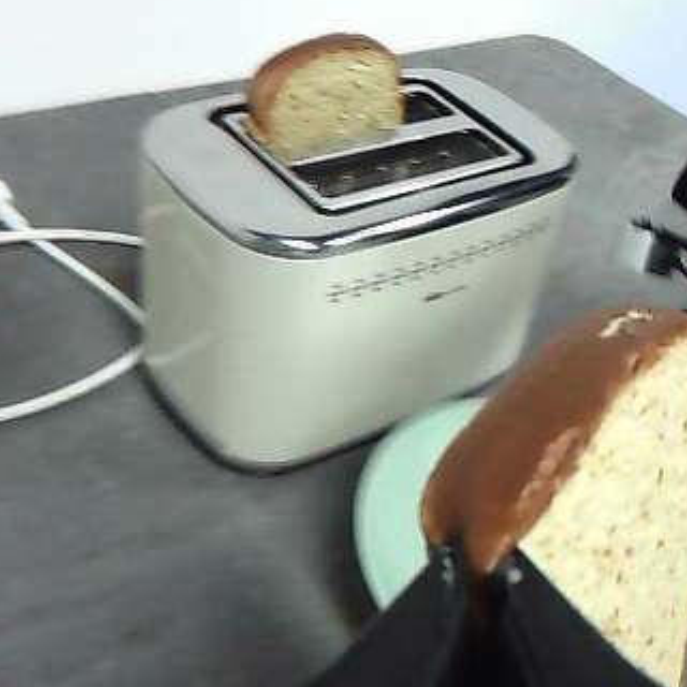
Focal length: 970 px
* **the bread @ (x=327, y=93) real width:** 2.4 inches
